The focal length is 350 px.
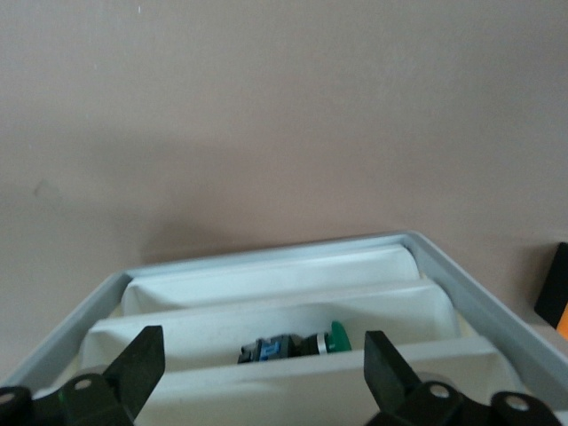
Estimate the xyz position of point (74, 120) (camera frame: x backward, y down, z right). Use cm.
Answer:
(-29.5, -8.3, -18.3)

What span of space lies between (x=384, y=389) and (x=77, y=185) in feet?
1.011

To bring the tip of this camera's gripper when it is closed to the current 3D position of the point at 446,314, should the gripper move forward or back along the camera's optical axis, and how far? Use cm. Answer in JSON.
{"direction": "forward", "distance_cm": 5.9}

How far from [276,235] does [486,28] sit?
0.238m

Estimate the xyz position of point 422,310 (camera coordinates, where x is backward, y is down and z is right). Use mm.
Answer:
(-233, 63, 92)

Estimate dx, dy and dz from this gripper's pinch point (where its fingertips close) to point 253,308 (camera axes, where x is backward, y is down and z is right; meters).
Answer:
(-0.079, 0.003, -0.013)

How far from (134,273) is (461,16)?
0.347m

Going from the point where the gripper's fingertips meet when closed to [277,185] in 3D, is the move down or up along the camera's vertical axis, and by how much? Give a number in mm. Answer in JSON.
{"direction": "up", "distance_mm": 90}

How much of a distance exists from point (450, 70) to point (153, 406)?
1.020 ft

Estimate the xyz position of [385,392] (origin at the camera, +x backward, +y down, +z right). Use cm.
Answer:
(-12.2, 6.3, 3.5)

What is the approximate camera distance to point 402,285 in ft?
0.779

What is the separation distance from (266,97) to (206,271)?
160mm

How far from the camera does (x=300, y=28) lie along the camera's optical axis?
10.55 inches

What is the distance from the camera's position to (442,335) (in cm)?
22.8

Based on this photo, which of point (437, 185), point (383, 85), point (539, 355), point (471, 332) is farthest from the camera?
point (437, 185)

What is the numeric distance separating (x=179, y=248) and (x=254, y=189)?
0.093m

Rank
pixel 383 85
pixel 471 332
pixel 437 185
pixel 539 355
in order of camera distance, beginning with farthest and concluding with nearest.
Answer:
pixel 437 185
pixel 383 85
pixel 471 332
pixel 539 355

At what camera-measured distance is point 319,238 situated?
1.049ft

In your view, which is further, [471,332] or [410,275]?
[410,275]

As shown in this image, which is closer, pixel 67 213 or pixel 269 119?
pixel 269 119

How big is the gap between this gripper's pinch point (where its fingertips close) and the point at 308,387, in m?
0.034

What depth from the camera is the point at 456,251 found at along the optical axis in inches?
12.54

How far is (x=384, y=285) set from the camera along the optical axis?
240mm

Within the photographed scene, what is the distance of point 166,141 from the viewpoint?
0.976 feet

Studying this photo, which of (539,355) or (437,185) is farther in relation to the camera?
(437,185)

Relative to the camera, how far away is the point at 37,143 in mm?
302

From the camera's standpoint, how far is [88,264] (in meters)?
0.335
